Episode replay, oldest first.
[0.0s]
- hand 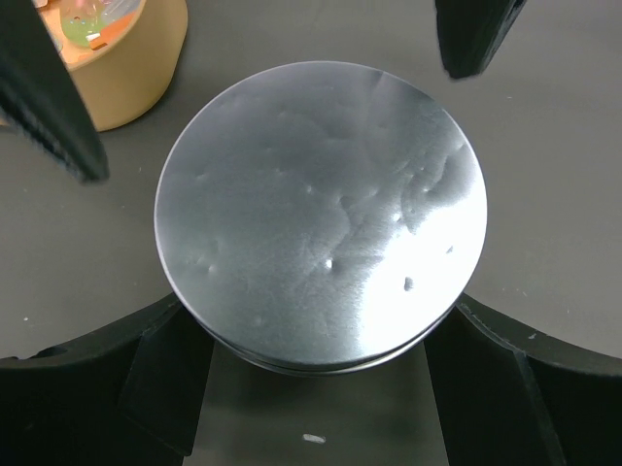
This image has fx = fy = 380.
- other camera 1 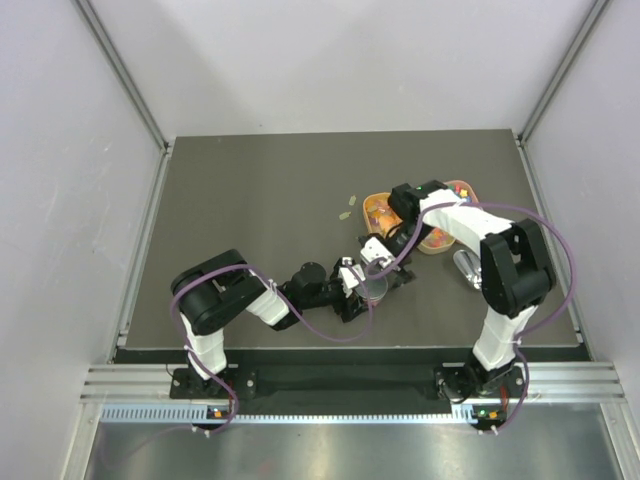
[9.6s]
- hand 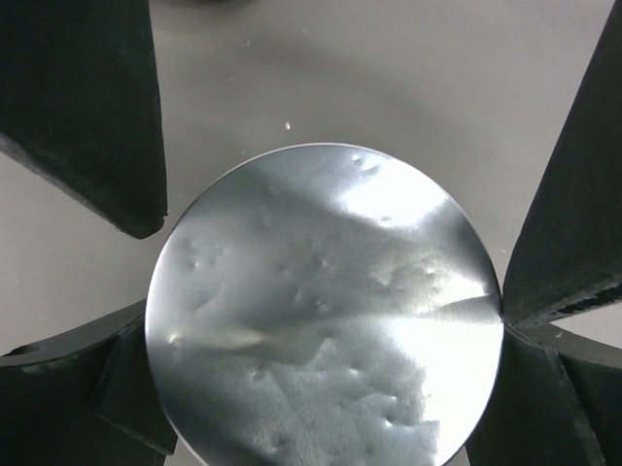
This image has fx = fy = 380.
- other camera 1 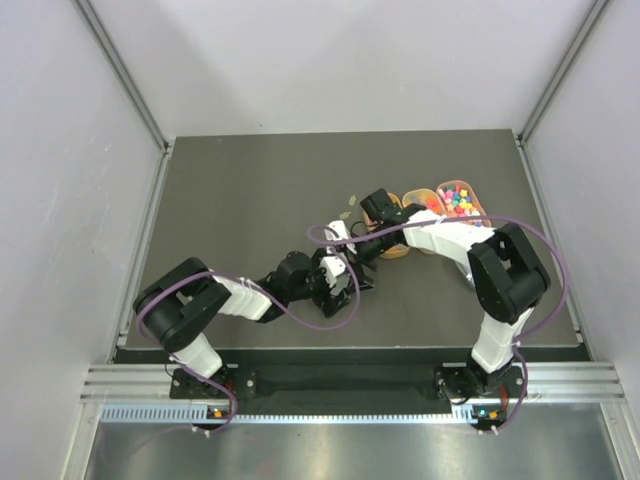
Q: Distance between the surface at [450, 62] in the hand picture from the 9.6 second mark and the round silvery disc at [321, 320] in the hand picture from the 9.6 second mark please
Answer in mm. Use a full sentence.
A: Measured point to point, the surface at [450, 62] in the hand picture from the 9.6 second mark and the round silvery disc at [321, 320] in the hand picture from the 9.6 second mark are 145 millimeters apart.
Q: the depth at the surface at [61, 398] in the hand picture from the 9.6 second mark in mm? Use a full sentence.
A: The depth at the surface at [61, 398] in the hand picture from the 9.6 second mark is 66 millimeters.
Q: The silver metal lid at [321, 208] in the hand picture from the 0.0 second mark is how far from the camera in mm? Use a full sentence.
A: Along the camera's viewing axis, the silver metal lid at [321, 208] in the hand picture from the 0.0 second mark is 89 millimeters out.
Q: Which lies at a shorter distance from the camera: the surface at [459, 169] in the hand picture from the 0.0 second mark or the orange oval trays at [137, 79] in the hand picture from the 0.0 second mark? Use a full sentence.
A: Comparing how far the surface at [459, 169] in the hand picture from the 0.0 second mark and the orange oval trays at [137, 79] in the hand picture from the 0.0 second mark are from the camera, the nearer is the surface at [459, 169] in the hand picture from the 0.0 second mark.
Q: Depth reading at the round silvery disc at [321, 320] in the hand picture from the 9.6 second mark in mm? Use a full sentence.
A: The distance from the camera to the round silvery disc at [321, 320] in the hand picture from the 9.6 second mark is 81 millimeters.
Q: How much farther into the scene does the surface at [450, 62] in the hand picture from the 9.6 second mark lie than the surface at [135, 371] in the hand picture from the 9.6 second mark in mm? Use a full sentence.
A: Along the optical axis, the surface at [450, 62] in the hand picture from the 9.6 second mark is offset behind the surface at [135, 371] in the hand picture from the 9.6 second mark by 80 millimeters.
